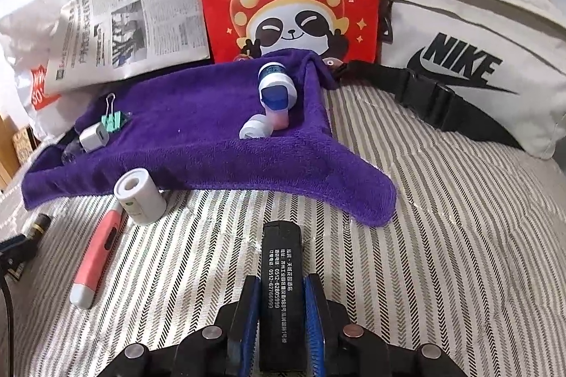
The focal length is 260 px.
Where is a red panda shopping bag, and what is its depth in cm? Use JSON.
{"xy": [317, 7], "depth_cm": 23.3}
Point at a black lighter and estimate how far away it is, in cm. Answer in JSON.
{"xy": [282, 302], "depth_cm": 11.2}
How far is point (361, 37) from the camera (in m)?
0.259
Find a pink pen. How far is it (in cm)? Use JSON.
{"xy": [85, 283], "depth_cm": 12.5}
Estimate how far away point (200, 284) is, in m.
0.133
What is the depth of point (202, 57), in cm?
29.8
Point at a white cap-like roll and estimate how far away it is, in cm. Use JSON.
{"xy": [259, 127], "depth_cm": 18.6}
